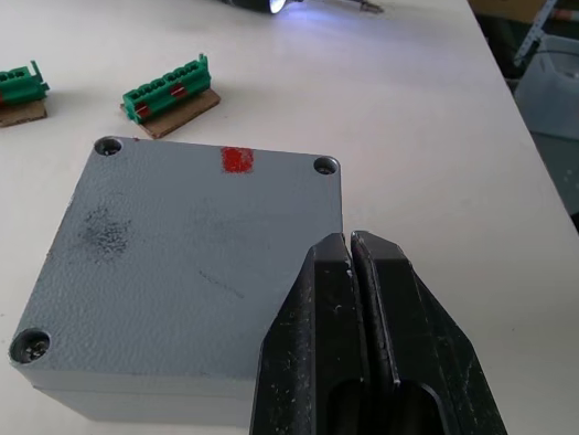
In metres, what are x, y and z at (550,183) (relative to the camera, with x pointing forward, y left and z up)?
(0.222, -0.138, 0.018)

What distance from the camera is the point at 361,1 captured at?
0.294 m

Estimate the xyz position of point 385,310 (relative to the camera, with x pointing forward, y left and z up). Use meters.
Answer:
(0.066, -0.015, -0.014)

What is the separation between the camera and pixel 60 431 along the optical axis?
13.8 cm

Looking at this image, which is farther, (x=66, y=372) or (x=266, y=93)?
(x=266, y=93)

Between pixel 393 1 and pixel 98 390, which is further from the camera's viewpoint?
pixel 393 1

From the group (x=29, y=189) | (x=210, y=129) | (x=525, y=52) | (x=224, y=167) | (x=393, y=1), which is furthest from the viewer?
(x=525, y=52)

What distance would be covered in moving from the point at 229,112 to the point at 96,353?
15.9 centimetres

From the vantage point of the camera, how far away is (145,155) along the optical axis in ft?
0.437

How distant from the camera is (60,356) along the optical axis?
0.097 m

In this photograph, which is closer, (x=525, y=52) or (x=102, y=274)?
(x=102, y=274)

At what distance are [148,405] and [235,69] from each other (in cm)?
19.0

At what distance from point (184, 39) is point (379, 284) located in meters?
0.238

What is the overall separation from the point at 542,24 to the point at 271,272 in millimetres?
1415

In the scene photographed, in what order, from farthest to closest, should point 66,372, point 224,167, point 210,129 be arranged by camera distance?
point 210,129, point 224,167, point 66,372

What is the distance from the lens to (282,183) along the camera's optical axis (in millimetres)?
131

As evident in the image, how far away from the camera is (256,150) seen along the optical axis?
0.138 metres

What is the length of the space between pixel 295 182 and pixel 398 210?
0.282 ft

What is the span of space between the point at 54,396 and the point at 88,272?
0.034 m

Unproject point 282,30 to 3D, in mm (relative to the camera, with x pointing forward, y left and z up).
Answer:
(277, 4, 120)

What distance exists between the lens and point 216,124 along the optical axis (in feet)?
0.739

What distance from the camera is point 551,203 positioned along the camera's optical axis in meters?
0.214

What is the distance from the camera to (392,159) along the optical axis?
22.0cm
